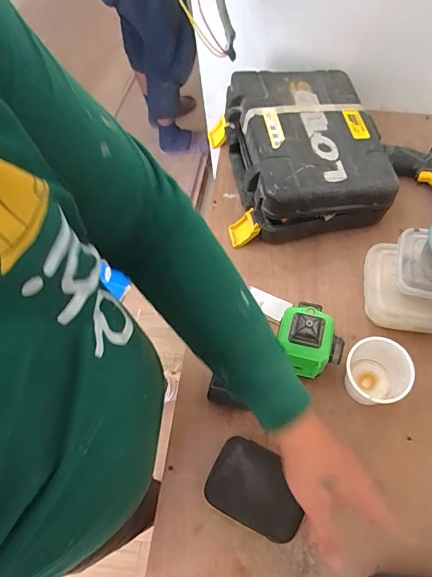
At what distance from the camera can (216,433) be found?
61.2 centimetres

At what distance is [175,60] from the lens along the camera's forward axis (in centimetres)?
142.4

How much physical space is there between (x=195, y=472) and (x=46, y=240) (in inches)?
17.84

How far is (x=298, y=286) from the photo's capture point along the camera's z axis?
2.356ft

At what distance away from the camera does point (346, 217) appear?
699 mm

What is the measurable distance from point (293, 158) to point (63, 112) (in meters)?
0.463

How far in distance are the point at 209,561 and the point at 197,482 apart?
0.100m

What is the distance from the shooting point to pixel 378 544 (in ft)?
1.681

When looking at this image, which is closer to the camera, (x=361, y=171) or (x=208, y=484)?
(x=208, y=484)

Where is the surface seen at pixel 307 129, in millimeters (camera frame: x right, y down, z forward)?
(167, -285, 718)

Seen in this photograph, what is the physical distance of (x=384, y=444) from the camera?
1.898 feet

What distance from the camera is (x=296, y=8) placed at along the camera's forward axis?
76.7 centimetres

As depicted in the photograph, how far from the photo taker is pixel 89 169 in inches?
12.70

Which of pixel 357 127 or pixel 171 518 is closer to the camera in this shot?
pixel 171 518

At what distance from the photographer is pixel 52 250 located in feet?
0.862

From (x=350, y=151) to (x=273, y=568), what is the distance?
2.192ft

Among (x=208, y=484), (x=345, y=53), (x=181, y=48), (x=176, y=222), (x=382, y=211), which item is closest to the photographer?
(x=176, y=222)

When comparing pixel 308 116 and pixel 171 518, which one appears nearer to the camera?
pixel 171 518

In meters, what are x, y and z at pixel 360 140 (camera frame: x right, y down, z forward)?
(0.264, -0.267, 0.714)

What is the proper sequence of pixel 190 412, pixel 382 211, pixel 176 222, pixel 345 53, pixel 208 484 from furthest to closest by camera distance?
pixel 345 53, pixel 382 211, pixel 190 412, pixel 208 484, pixel 176 222

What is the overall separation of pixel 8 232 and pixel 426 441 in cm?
61.0

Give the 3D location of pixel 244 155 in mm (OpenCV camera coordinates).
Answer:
(58, -254, 779)

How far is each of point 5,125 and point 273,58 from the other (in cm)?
81.1
